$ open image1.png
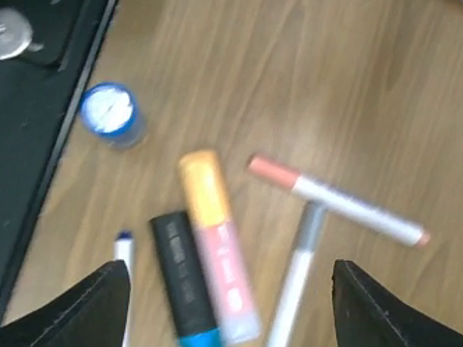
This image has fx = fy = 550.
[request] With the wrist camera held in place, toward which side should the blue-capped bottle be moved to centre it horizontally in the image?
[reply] right
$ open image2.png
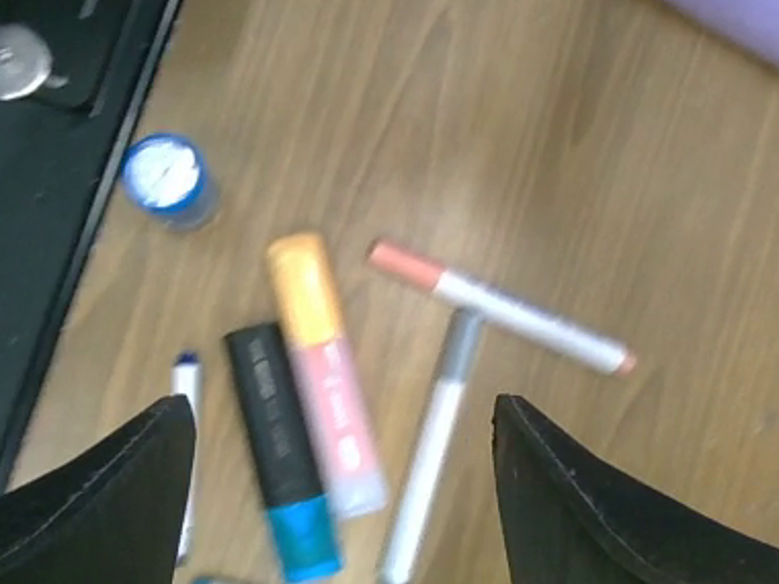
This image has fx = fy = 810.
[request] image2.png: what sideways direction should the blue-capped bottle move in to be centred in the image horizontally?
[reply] right
